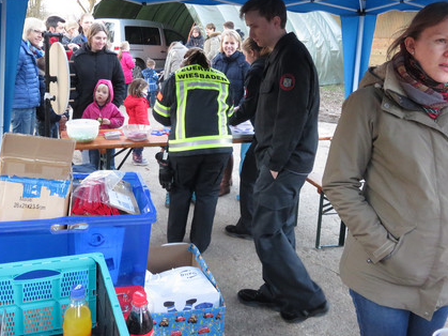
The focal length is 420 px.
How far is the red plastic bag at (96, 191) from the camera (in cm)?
166.3
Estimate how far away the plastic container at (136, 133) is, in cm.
380.7
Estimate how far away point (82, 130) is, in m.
3.574
